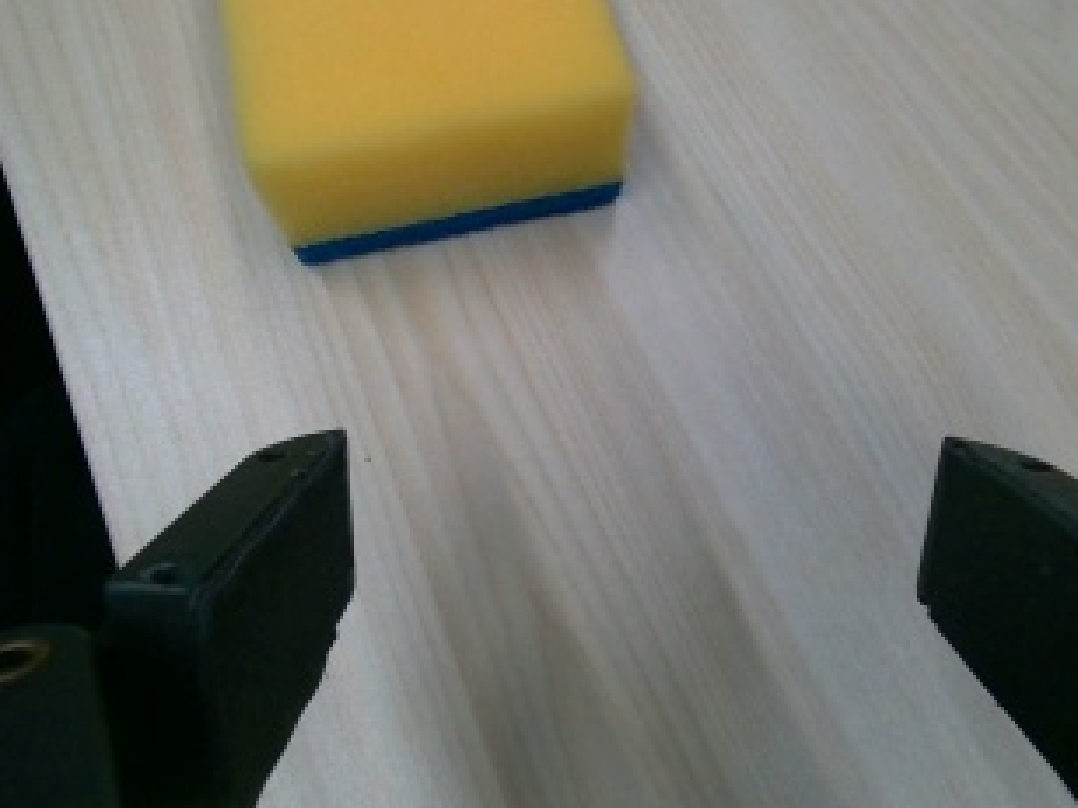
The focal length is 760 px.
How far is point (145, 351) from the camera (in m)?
0.152
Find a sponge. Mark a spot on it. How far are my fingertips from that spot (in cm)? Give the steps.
Where the fingertips would meet: pixel (622, 460), depth ≈ 11.2 cm
Sponge: pixel (432, 110), depth ≈ 13.0 cm
Forward = object depth - fingertip depth = 13.0 - 11.2 = 1.8 cm
Right of the fingertips ≈ -3.1 cm
Down from the fingertips ≈ -5.9 cm
Total distance = √(forward² + right² + down²) = √(1.8² + (-3.1)² + (-5.9)²) = 6.9 cm
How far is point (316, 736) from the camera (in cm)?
13.2
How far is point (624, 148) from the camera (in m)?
0.146
